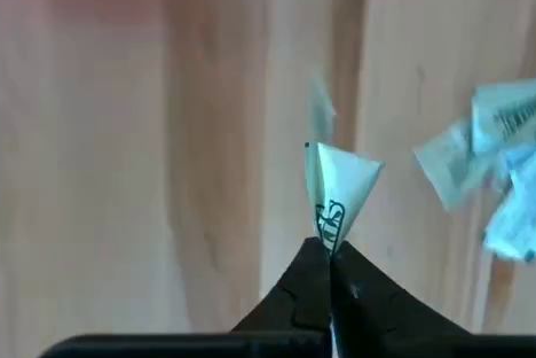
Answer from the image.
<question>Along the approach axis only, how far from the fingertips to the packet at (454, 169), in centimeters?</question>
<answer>8 cm</answer>
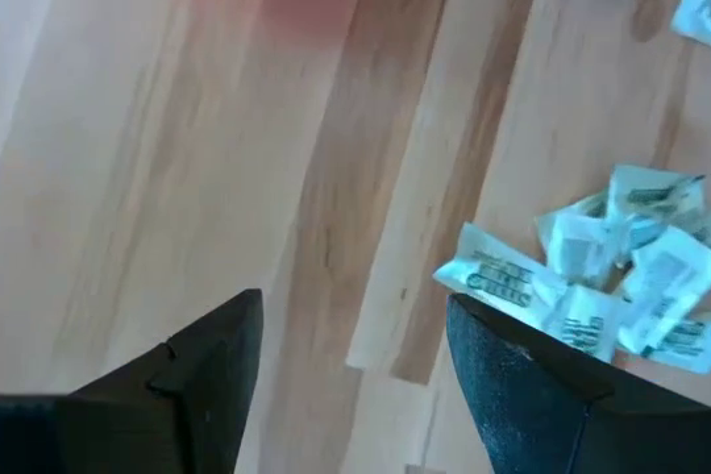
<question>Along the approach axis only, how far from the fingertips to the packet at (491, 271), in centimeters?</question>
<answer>10 cm</answer>
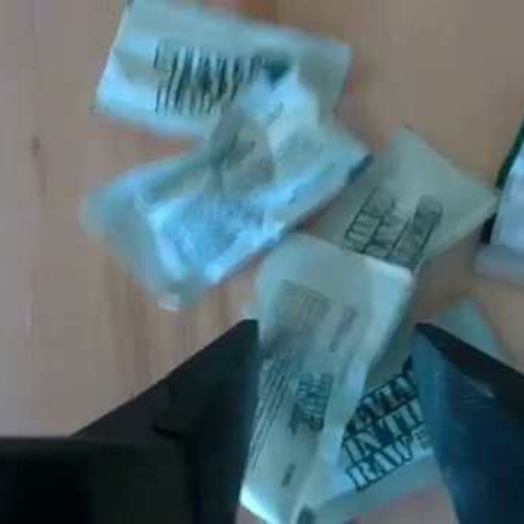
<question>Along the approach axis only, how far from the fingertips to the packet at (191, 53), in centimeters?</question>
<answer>4 cm</answer>
